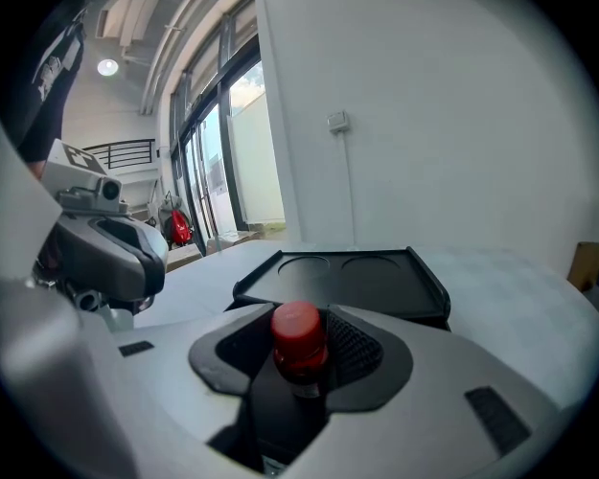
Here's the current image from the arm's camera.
6.8 inches: is the surface at (311, 364) farther than that from the camera?
No.

Let me know the depth of the surface at (416, 281). Use a full sentence.
Relative to the camera, the surface at (416, 281) sits at a depth of 5.5 inches.

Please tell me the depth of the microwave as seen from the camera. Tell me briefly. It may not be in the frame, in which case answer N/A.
N/A

Where in the image do you see the bottle, and how far from the camera (in inches)? It may not be in the frame, in which case answer N/A.
(299, 340), 2.9 inches

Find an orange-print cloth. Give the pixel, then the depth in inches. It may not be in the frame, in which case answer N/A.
N/A

